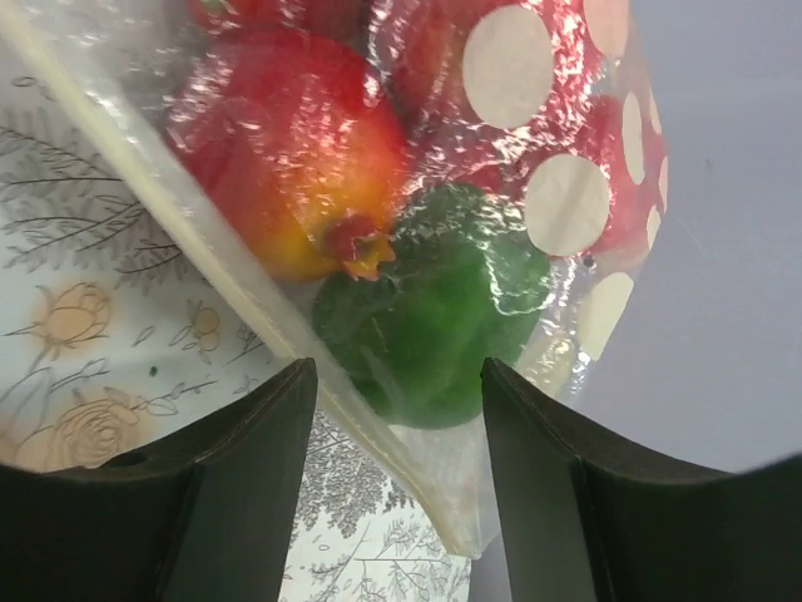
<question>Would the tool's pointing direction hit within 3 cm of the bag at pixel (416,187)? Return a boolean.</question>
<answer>false</answer>
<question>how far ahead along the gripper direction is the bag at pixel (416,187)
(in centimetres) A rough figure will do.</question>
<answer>3</answer>
